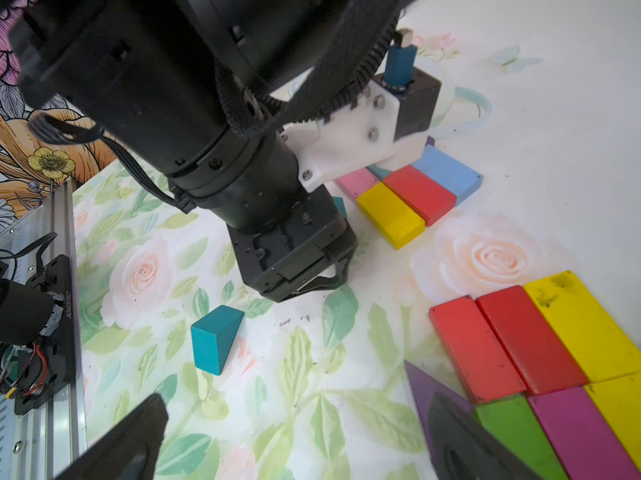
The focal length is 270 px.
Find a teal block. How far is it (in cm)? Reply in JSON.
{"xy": [212, 332], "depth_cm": 22.9}
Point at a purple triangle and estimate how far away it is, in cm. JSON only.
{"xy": [424, 385], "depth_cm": 16.1}
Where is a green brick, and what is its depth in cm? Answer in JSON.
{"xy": [506, 417], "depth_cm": 15.3}
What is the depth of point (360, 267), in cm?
23.9
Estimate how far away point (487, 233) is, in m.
0.217
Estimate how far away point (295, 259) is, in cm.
15.2
